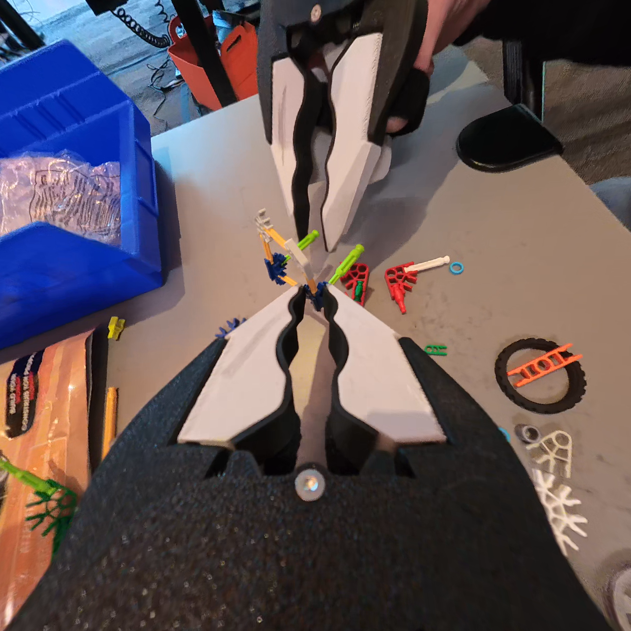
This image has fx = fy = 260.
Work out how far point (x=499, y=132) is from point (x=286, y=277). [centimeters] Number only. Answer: 23
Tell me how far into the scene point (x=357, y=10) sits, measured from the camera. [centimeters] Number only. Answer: 12
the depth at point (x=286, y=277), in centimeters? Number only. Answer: 17
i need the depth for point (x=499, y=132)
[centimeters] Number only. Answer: 22
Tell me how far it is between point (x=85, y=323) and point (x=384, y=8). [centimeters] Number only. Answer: 32
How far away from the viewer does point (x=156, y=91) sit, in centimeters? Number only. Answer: 171
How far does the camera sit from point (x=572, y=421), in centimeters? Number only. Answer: 15
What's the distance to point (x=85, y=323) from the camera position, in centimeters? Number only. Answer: 25
